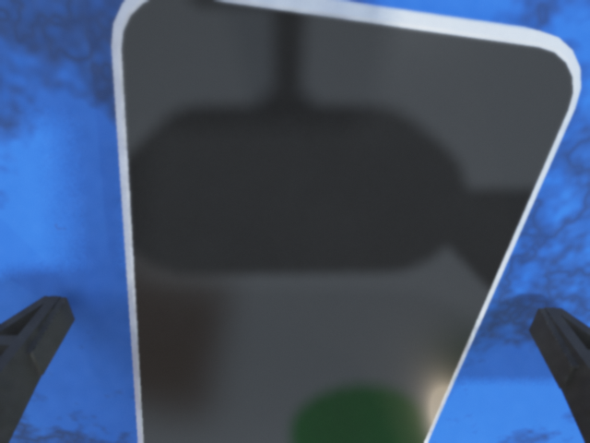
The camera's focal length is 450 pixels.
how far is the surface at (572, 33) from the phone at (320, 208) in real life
Just about 2.0 inches.
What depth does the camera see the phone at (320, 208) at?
Maybe 3.2 inches.
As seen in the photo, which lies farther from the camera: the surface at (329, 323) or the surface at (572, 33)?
That's the surface at (329, 323).
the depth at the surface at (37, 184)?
That's 3.5 inches.
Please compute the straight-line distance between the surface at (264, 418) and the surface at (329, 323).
I get 1.3 inches.
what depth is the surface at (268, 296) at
It's about 3.6 inches away.
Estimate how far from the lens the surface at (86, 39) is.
Depth: 2.9 inches.
